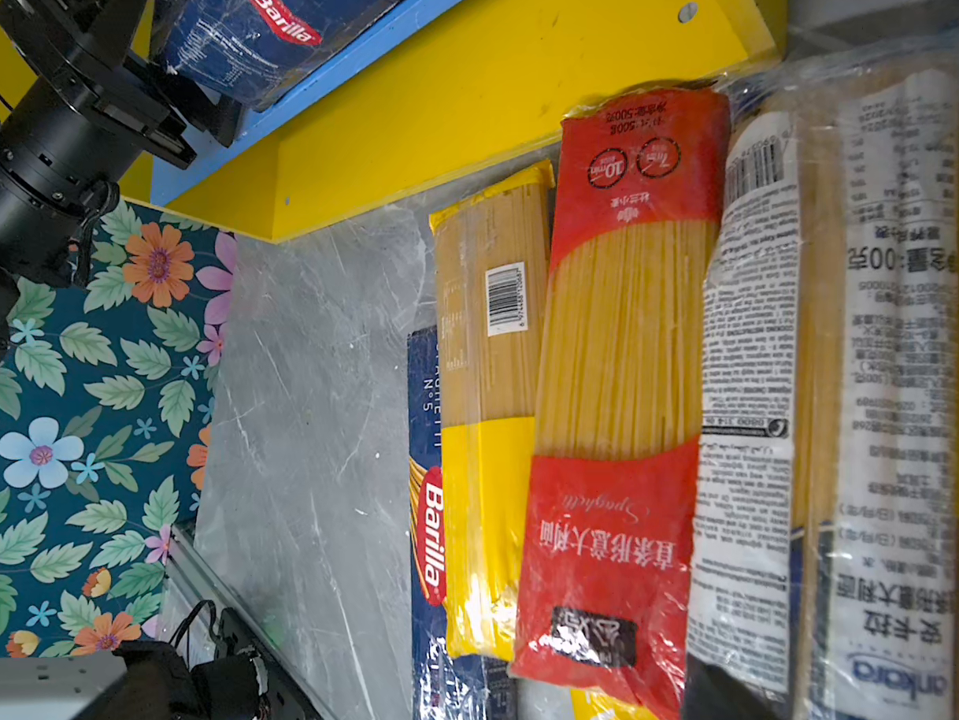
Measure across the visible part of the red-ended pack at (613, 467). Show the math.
True size ≈ 27.7 cm
Endpoints: (596, 688), (644, 92)
Size in the image = sqrt((644 - 596)^2 + (688 - 92)^2) = 598 px
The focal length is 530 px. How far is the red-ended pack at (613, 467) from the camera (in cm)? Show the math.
Distance from the camera = focal length * true size / size in the image = 530 * 27.7 / 598 = 24.6 cm
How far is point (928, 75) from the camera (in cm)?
19.0
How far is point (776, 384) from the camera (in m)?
0.199
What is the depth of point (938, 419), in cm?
17.5
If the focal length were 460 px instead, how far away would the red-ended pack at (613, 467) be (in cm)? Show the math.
Distance from the camera = focal length * true size / size in the image = 460 * 27.7 / 598 = 21.3 cm
